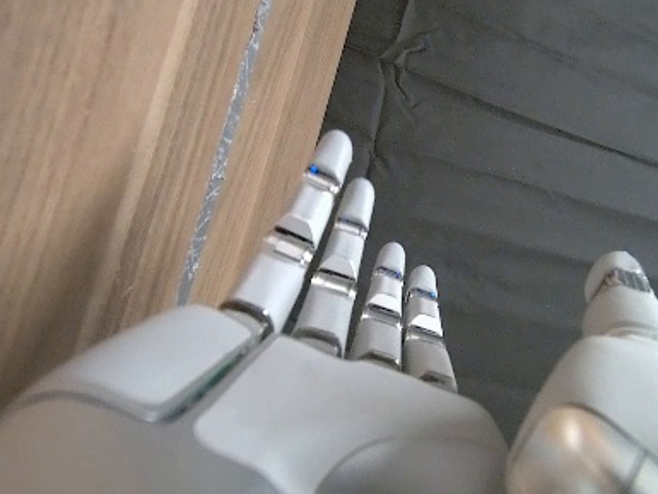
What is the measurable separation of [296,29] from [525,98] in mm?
365

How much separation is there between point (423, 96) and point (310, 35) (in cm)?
21.4

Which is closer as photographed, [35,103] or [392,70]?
[35,103]

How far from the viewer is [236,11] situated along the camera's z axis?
0.849ft

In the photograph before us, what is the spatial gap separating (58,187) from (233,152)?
0.477 feet

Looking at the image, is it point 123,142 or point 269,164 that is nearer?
point 123,142

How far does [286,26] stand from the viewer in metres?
0.34

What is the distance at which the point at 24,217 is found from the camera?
16.2cm

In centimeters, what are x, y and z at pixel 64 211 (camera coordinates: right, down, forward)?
(-10.1, -1.2, 17.7)

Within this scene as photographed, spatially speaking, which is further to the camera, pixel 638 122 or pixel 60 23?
pixel 638 122

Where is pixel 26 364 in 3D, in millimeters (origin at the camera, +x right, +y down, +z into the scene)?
(-118, 45, 180)

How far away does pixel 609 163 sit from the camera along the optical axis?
51.4cm

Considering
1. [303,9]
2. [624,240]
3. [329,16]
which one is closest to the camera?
[303,9]

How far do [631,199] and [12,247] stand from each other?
0.68m

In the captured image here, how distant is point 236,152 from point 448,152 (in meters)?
0.34

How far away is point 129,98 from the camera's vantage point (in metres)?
0.19

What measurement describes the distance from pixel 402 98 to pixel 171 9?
0.40 m

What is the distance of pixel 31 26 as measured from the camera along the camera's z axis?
14.6 cm

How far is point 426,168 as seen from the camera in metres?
0.55

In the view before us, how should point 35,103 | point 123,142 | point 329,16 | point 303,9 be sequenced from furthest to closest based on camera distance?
point 329,16 > point 303,9 > point 123,142 > point 35,103

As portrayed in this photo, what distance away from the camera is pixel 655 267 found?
0.50 m

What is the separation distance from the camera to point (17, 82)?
147mm

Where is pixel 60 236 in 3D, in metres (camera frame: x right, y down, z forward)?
(-0.104, -0.003, 0.179)
